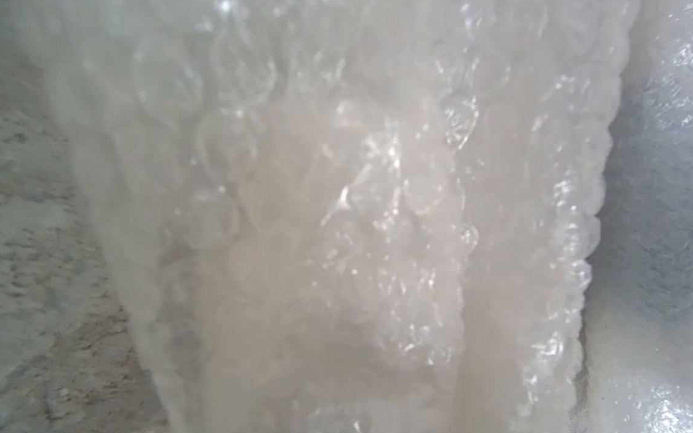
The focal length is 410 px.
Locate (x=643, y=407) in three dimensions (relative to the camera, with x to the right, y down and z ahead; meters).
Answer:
(0.167, 0.100, 0.204)

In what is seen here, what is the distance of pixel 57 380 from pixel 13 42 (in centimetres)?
6.8

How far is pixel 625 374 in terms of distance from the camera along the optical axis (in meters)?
0.210

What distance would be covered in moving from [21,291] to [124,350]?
24mm

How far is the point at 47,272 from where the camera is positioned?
97 millimetres

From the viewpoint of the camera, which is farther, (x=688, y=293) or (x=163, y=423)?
(x=688, y=293)

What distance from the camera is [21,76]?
0.095 m

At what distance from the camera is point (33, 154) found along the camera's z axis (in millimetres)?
96

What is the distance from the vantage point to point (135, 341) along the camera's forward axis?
106mm

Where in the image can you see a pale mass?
(350, 271)

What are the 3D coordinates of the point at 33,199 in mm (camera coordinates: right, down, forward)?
(-67, -3, 96)

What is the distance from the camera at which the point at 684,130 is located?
7.36 inches

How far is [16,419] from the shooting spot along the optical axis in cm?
9.4

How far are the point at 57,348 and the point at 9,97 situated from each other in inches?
2.01

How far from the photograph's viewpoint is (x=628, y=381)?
209 millimetres

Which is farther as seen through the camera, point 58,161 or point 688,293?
point 688,293
